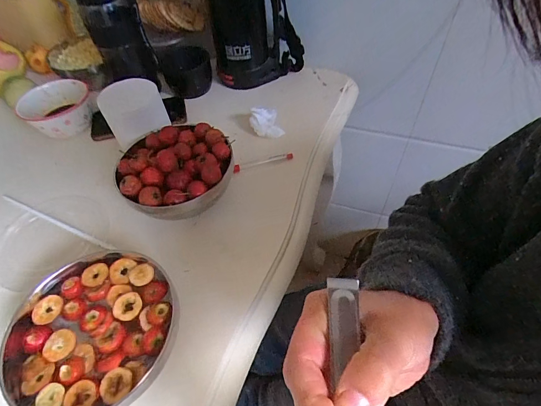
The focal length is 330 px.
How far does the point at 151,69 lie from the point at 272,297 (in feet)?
1.485

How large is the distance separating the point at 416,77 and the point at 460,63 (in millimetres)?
74

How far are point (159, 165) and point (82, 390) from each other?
24.3 centimetres

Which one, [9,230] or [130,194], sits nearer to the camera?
[130,194]

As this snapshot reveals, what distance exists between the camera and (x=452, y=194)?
1.073 feet

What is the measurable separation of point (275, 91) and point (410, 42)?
0.253 m

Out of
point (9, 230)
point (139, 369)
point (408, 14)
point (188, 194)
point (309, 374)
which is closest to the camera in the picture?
point (309, 374)

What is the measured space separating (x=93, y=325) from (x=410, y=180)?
0.767 meters

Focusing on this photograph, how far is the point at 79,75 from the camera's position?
57.0 centimetres

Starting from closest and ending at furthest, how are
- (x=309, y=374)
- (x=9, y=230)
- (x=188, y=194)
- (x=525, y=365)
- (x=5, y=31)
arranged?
(x=309, y=374) < (x=525, y=365) < (x=188, y=194) < (x=9, y=230) < (x=5, y=31)

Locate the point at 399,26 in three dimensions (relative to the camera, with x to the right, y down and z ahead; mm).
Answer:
(223, -304, 562)

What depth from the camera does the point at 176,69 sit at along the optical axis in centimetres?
57.2

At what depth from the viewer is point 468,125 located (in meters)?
0.623

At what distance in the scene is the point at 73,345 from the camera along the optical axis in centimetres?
29.5

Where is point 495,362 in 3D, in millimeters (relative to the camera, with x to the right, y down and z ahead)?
(162, 115, 234)

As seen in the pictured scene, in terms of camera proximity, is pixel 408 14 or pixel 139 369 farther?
pixel 408 14

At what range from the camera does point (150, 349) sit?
0.290 m

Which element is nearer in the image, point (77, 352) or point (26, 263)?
point (77, 352)

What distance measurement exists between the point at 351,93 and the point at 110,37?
0.413m

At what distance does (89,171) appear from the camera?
20.01 inches

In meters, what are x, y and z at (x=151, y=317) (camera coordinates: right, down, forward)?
(-0.112, 0.108, 0.307)

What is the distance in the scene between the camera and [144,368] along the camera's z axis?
283 millimetres

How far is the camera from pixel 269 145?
518 mm
